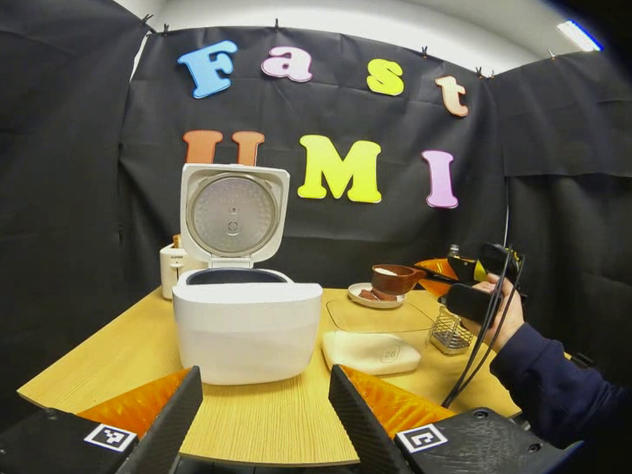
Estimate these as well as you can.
Operator: Please tell me the depth of the rice cooker at (246, 325) as seen from the camera. (Unit: cm) No need to be exact. Digits only.
Robot: 33
Operator: Work out how far the point at (346, 215) is from the camera's viewpoint. (Unit: cm) No need to be exact. Digits only.
Robot: 109
Operator: If I'm looking through this camera, how far away is the point at (391, 80)? (Unit: cm) No need to be exact. Digits only.
Robot: 108
Operator: What depth would a depth sensor at the camera report for the point at (210, 187)? (Unit: cm) No need to be exact. Digits only.
Robot: 52
